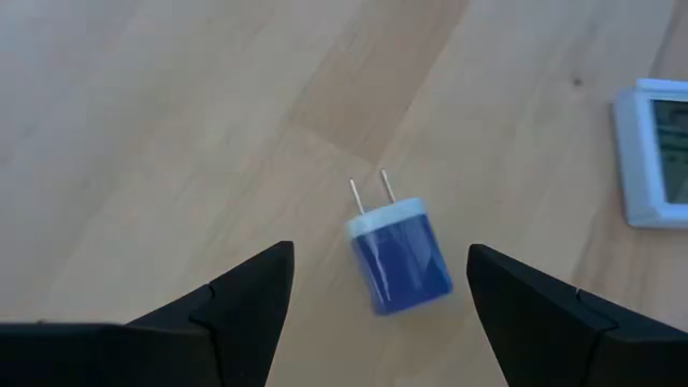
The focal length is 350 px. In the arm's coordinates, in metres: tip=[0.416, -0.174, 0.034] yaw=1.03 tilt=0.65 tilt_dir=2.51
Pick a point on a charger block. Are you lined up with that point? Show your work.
Charger block: at (400, 258)
Spot straight below the gripper: (374, 261)
Gap right in the picture ~ 0.009 m
Gap up in the picture ~ 0.001 m
Picture right, in the arm's axes = (cos(yaw), sin(yaw)) = (cos(1.03), sin(1.03)) = (0.515, 0.857)
Picture up, in the arm's axes = (-sin(yaw), cos(yaw)) = (-0.857, 0.515)
Move = gap right * picture right + gap up * picture up = 0.009 * (0.515, 0.857) + 0.001 * (-0.857, 0.515) = (0.004, 0.008) m
New position = tip + move = (0.416, -0.174) + (0.004, 0.008) = (0.420, -0.166) m
Distance to move = sqrt(0.004**2 + 0.008**2) = 0.009 m
Lined up (within 0.02 m)? 0.009 < 0.02, so yes
